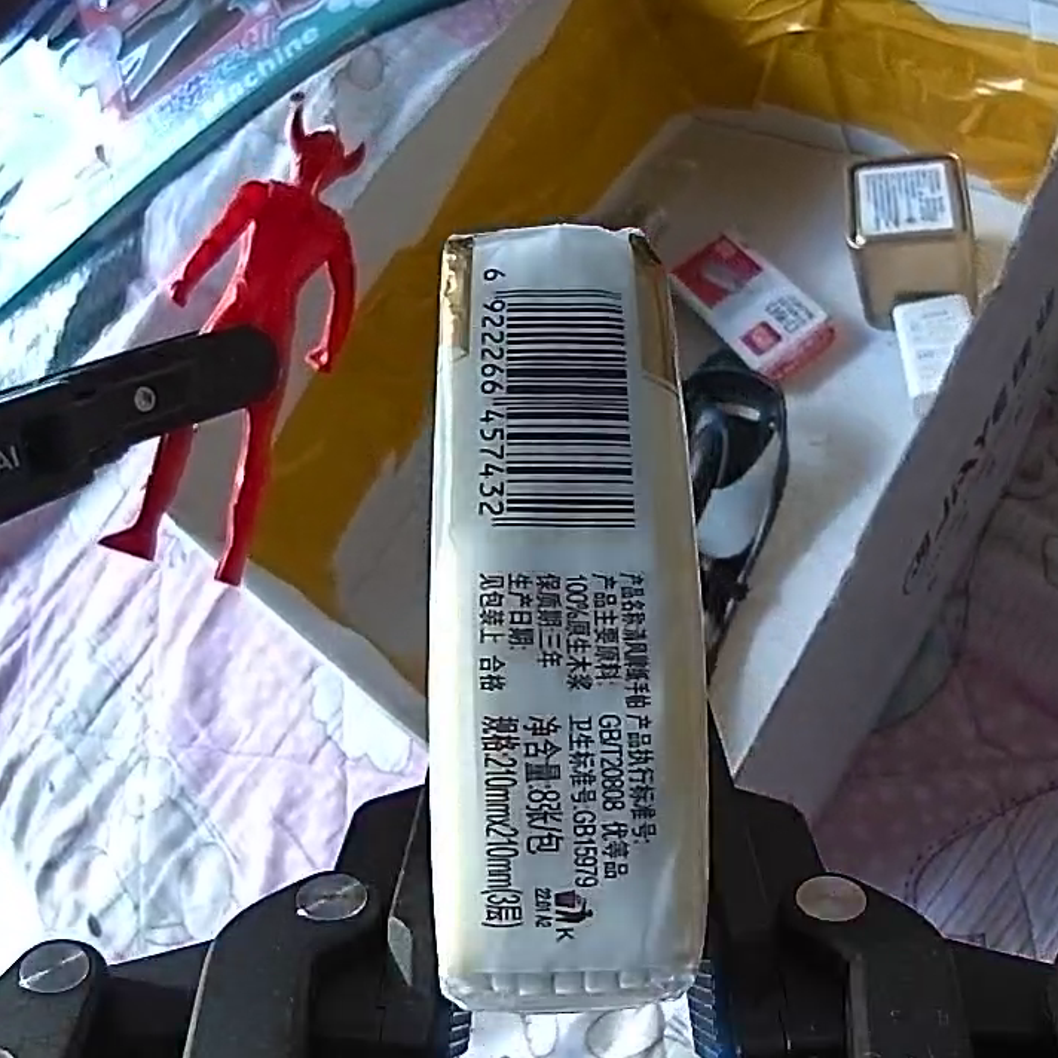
> narrower than 2 in, the tissue pack?
[1] Yes
[2] No
[1]
> Find the distance between the tissue pack and the camera.
[1] 6 in
[2] 3 in
[2]
